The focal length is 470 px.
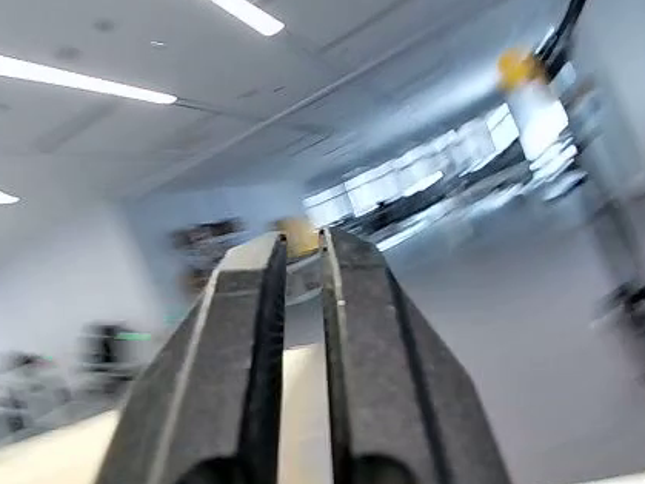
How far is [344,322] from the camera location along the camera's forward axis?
65 millimetres

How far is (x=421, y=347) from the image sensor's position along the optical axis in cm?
6.3

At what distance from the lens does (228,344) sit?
0.205ft

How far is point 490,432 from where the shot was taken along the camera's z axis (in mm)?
62

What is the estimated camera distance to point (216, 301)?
0.07 m
